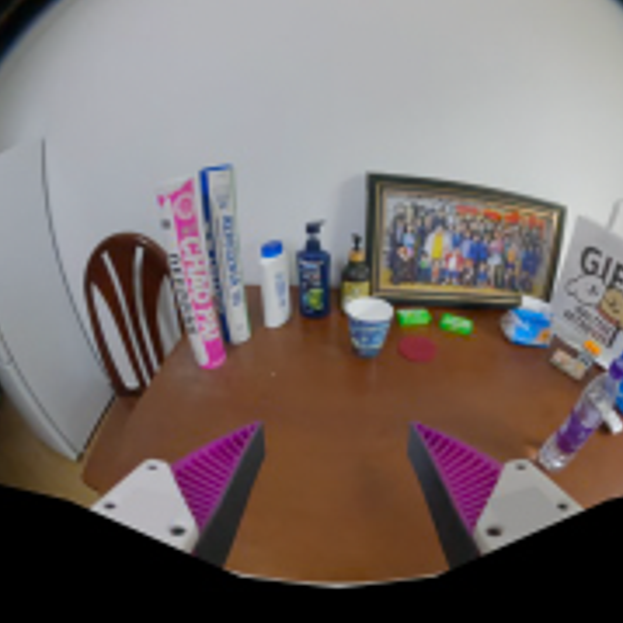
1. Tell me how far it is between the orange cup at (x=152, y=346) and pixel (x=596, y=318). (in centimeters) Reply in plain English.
There isn't an orange cup in this view.
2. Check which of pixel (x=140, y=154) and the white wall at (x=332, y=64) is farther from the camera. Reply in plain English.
Pixel (x=140, y=154), it's more distant.
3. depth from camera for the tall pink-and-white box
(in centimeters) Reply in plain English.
49.1 cm.
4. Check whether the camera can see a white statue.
no
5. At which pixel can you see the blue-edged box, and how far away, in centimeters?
(x=221, y=245), 55.5 cm
